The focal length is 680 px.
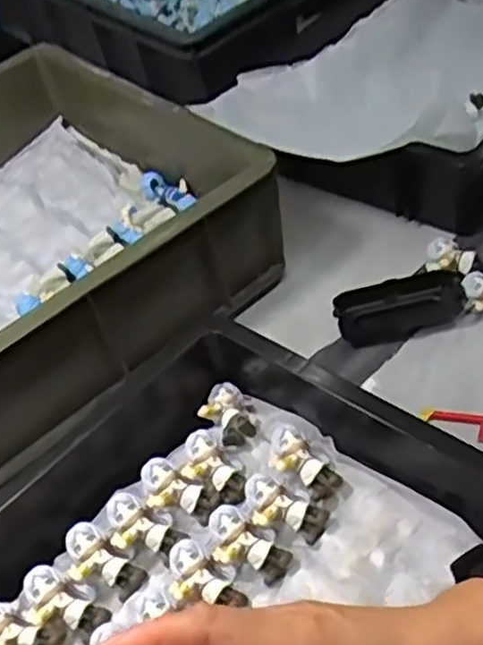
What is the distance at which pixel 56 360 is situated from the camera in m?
0.58

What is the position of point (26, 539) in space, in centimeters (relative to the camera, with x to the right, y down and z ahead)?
(-16.0, 16.3, 50.2)

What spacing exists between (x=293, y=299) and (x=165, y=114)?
207 mm

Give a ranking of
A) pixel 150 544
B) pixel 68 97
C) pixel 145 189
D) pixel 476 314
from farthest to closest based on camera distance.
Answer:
1. pixel 68 97
2. pixel 145 189
3. pixel 476 314
4. pixel 150 544

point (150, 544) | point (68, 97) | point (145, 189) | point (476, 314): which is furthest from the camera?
point (68, 97)

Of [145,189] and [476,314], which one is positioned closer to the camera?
[476,314]

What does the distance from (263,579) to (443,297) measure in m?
0.30

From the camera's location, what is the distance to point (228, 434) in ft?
1.71

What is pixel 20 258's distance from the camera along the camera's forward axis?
2.440 feet

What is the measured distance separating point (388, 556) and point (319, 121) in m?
0.47

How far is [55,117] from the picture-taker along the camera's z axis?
0.86 meters

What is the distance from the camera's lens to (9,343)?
54.3 cm

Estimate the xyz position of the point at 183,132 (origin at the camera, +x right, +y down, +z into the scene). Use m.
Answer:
(-0.050, -0.166, 0.712)

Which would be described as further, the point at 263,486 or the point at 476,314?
the point at 476,314

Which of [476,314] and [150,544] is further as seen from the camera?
[476,314]

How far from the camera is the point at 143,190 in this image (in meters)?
0.76

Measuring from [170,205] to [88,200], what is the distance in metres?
0.12

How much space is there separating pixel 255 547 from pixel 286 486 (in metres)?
0.06

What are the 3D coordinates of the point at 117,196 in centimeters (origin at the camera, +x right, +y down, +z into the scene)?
(-12.4, -11.8, 77.6)

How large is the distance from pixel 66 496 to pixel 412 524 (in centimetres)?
26.2

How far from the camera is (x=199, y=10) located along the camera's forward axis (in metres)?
0.94

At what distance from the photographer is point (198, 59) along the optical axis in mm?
808

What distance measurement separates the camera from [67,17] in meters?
0.98
